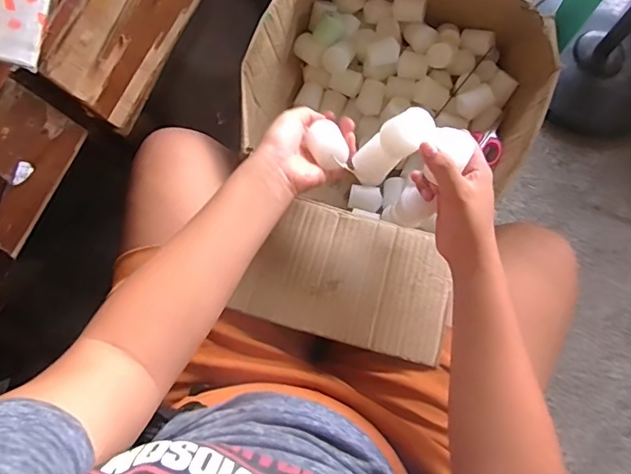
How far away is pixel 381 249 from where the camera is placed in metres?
0.55

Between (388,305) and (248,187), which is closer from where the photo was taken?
(248,187)

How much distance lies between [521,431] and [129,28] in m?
0.51

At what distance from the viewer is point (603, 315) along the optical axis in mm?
1090

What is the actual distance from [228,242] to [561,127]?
3.534ft

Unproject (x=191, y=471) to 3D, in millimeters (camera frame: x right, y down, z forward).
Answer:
(-71, 134, 293)

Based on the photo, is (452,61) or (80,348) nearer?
(80,348)

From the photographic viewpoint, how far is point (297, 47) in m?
0.71

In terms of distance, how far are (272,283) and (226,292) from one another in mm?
101

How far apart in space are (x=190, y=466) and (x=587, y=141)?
117.5 centimetres

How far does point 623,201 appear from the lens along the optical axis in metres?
1.09

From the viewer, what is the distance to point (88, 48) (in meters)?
0.46

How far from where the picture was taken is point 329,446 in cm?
41.8

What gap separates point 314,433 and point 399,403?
0.12m

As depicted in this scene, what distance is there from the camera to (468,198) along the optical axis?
0.41 metres

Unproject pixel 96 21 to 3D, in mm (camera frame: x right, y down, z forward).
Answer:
(-203, -200, 453)

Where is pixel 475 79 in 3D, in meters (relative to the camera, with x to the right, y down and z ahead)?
(0.225, -0.221, 0.674)

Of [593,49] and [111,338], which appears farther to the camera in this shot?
[593,49]

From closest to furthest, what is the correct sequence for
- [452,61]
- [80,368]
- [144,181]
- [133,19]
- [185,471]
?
[185,471], [80,368], [133,19], [144,181], [452,61]

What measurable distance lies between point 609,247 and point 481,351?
871mm

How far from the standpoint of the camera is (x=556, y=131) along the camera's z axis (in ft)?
3.92

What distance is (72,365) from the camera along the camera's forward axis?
36.9 centimetres

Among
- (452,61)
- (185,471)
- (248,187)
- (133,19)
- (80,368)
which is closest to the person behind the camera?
(185,471)
